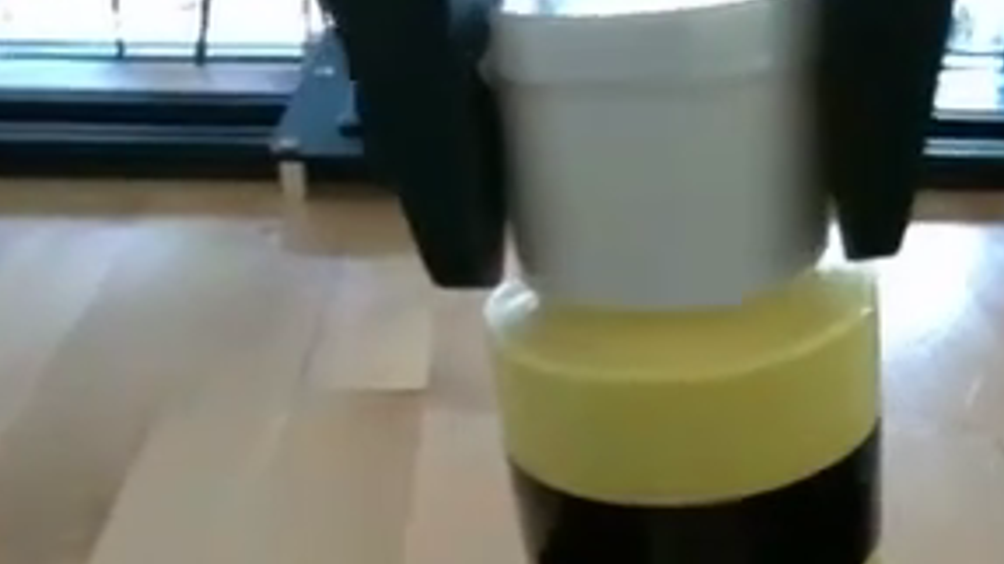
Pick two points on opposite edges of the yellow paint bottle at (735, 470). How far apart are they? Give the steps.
Real span: about 2.8 cm
Edges: (520, 501), (877, 450)
Span in the image = sqrt((877 - 520)^2 + (501 - 450)^2) = 361 px
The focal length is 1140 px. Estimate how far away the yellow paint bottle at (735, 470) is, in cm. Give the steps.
Distance from the camera = focal length * real span / span in the image = 1140 * 2.8 / 361 = 8.8 cm
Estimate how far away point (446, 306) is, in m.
0.473
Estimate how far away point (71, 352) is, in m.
0.430
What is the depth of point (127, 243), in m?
0.505
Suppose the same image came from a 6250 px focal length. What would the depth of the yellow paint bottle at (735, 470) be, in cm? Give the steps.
Distance from the camera = focal length * real span / span in the image = 6250 * 2.8 / 361 = 48.5 cm
